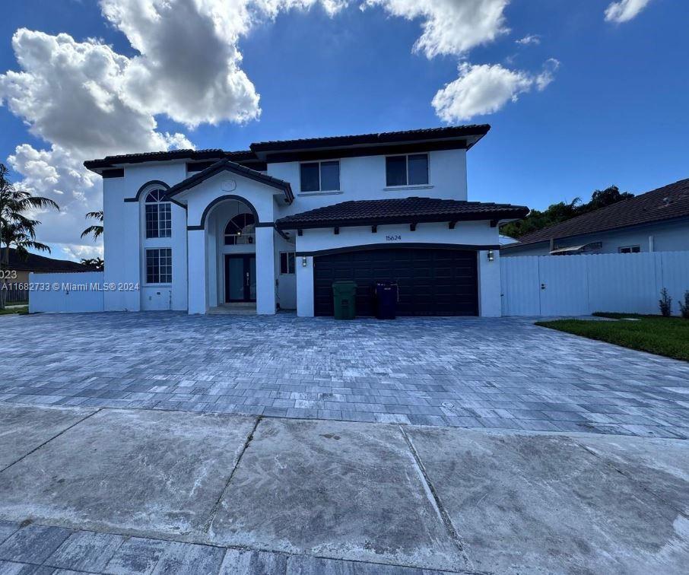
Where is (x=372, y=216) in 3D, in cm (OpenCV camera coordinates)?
(104, -266, 1082)

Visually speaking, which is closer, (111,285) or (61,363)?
(61,363)

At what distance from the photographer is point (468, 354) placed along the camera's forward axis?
6.21 metres

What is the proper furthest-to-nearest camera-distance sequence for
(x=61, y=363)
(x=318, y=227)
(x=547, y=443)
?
(x=318, y=227) > (x=61, y=363) > (x=547, y=443)

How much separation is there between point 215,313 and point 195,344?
562 centimetres

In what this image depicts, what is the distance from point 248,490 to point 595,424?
151 inches

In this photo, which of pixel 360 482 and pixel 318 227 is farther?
pixel 318 227

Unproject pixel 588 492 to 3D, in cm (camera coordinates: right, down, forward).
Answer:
(193, 162, 229)

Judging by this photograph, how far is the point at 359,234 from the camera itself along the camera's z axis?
11.4 m

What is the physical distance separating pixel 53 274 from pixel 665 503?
71.2 feet

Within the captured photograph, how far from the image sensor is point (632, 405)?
152 inches

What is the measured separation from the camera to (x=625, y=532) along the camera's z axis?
1.92 metres

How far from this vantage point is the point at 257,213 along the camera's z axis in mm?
12016

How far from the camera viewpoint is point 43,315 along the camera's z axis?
13.8 m

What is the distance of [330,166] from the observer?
13.4m

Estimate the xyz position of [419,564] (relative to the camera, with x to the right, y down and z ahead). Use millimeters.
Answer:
(443, 1638, 1711)

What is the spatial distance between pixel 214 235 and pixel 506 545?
584 inches

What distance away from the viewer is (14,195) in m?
17.0

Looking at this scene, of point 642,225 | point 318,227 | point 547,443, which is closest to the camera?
point 547,443

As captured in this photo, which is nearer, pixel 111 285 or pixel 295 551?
pixel 295 551

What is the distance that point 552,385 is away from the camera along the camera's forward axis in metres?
4.53

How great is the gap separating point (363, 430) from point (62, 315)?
55.8 ft

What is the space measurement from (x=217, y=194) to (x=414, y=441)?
1244 centimetres
